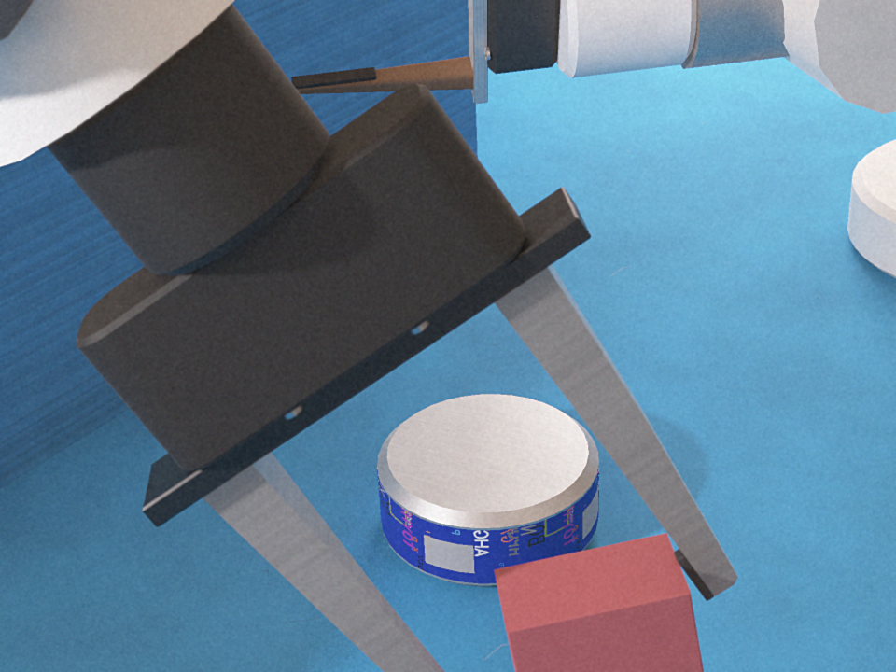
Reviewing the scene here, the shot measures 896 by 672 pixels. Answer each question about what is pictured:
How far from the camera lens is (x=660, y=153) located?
0.936m

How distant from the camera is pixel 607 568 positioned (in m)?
0.409

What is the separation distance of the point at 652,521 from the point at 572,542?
0.146 ft

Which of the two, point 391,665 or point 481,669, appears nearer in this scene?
point 391,665

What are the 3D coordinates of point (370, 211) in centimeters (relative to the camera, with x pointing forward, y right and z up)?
(35.3, -1.6, 2.6)

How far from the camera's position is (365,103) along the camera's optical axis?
2.645ft

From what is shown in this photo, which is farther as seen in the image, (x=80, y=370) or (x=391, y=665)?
(x=80, y=370)

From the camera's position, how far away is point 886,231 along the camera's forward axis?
0.800m

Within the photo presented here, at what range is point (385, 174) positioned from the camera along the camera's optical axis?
35.0cm

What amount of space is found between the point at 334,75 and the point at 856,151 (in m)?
0.364

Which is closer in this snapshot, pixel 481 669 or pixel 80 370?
pixel 481 669

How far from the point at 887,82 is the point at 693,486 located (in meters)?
0.175

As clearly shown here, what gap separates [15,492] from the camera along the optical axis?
693 mm

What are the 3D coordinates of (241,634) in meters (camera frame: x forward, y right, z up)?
(0.614, -0.075, -0.109)

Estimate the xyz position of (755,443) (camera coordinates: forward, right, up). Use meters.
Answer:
(0.701, 0.128, -0.045)

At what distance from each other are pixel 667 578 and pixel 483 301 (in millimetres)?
86

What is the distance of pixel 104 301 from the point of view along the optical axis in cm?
37.9

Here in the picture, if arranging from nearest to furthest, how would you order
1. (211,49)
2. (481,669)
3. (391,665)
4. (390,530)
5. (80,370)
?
1. (211,49)
2. (391,665)
3. (481,669)
4. (390,530)
5. (80,370)

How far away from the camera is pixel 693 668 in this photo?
40.1 centimetres

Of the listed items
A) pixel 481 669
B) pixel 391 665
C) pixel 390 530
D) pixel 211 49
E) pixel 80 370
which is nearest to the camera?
pixel 211 49

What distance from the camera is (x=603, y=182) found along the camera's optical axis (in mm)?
909

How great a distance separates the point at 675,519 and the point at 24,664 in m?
0.301

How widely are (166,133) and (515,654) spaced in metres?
0.149
